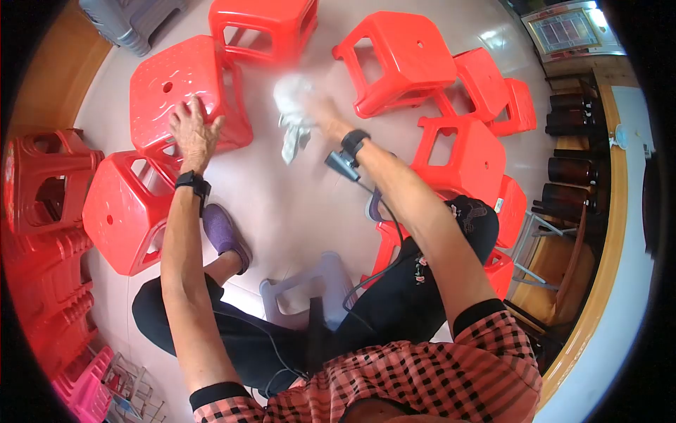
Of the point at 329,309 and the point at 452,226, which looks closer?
the point at 452,226

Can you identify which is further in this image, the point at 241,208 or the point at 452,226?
the point at 241,208

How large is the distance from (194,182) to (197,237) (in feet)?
0.305

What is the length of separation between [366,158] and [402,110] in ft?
1.855

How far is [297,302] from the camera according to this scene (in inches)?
28.67

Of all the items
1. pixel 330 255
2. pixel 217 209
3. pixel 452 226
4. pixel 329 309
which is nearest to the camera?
pixel 452 226

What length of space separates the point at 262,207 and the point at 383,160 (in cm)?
49.6

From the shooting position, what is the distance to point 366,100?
0.671 m

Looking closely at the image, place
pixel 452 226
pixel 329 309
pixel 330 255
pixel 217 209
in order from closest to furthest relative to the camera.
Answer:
pixel 452 226 → pixel 329 309 → pixel 217 209 → pixel 330 255

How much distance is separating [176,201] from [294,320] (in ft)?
1.363

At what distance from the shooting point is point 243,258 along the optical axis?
0.636m

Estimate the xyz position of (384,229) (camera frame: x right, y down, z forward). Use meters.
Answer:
(0.190, 0.100, 0.746)

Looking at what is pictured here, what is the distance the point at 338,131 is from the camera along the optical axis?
0.372 meters

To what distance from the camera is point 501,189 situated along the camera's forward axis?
0.641 meters

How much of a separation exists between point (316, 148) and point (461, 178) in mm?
475

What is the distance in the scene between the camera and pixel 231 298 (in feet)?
3.139

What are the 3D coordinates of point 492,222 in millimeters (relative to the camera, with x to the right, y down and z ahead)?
(301, 39, 317)

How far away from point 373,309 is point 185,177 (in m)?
0.424

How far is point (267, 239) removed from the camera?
2.355 feet

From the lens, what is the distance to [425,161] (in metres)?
0.698

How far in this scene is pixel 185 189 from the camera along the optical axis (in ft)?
0.932

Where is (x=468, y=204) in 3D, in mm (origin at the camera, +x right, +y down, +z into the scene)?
(250, 5, 337)
